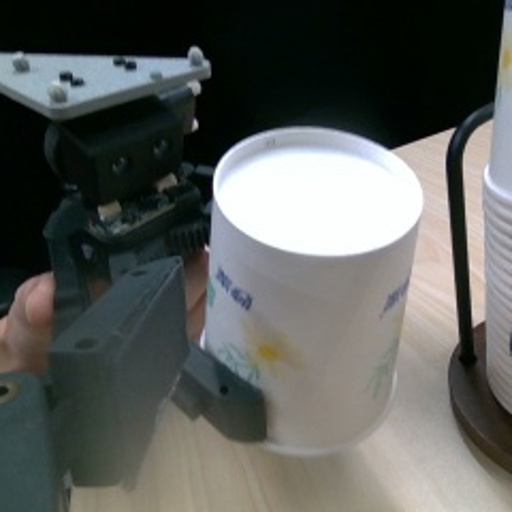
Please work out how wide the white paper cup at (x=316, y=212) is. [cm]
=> 5.4 centimetres.
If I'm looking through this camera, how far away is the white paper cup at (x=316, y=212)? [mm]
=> 117 millimetres.
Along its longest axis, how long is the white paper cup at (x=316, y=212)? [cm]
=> 10.0 centimetres.
